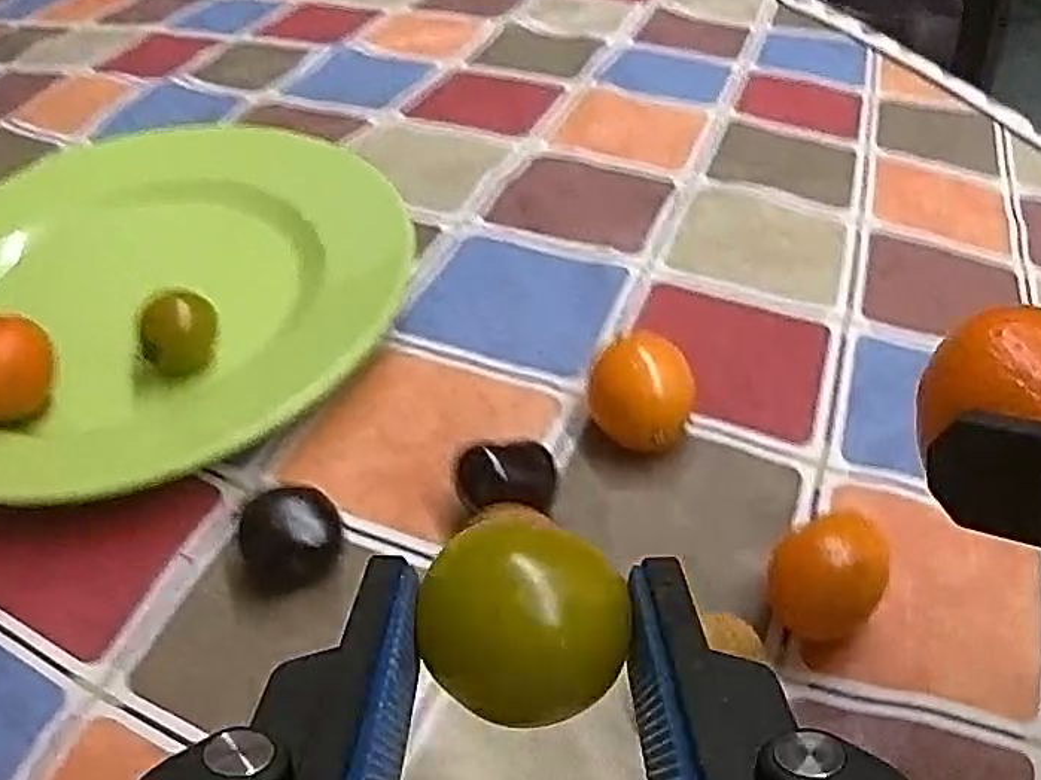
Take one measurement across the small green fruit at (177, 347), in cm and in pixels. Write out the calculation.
Actual size ≈ 2.9 cm
Edges: (177, 289), (177, 380)
Apparent size = 380 - 289 = 91 px
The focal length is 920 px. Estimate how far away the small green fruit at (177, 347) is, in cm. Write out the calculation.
Depth = focal length × actual size / apparent size = 920 × 2.9 / 91 = 29.3 cm
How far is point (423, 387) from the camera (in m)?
0.288
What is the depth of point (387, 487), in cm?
25.6
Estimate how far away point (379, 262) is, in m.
0.311
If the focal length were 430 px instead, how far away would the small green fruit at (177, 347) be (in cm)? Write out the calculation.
Depth = focal length × actual size / apparent size = 430 × 2.9 / 91 = 13.7 cm
